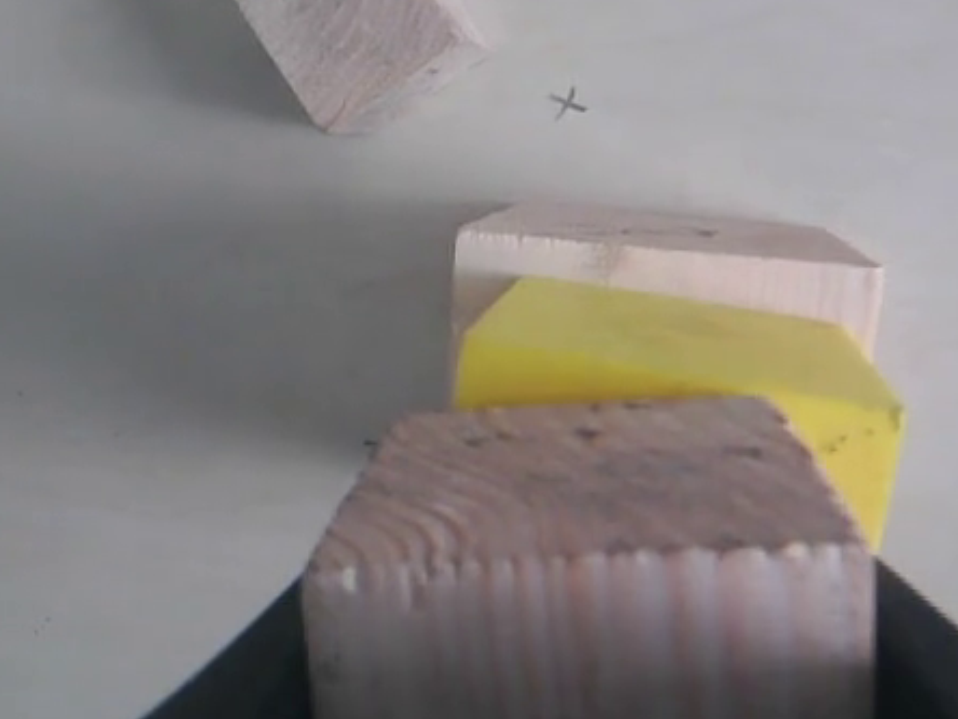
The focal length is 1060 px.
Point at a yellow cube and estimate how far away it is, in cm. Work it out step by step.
Location: (557, 340)
Edges: (486, 311), (898, 452)
Size in the image = sqrt((898 - 486)^2 + (452 - 311)^2) = 435 px
Actual size ≈ 6.4 cm
Depth = focal length * actual size / size in the image = 1060 * 6.4 / 435 = 15.6 cm
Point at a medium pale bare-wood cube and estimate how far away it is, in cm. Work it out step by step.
Location: (587, 614)
Edges: (309, 648), (872, 648)
Size in the image = 872 - 309 = 563 px
Actual size ≈ 4.7 cm
Depth = focal length * actual size / size in the image = 1060 * 4.7 / 563 = 8.8 cm
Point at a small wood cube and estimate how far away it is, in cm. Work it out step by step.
Location: (760, 264)
Edges: (453, 282), (882, 277)
Size in the image = sqrt((882 - 453)^2 + (282 - 277)^2) = 429 px
Actual size ≈ 8.1 cm
Depth = focal length * actual size / size in the image = 1060 * 8.1 / 429 = 20.0 cm
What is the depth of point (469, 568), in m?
0.089
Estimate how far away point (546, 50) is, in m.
0.272
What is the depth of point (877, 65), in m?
0.266
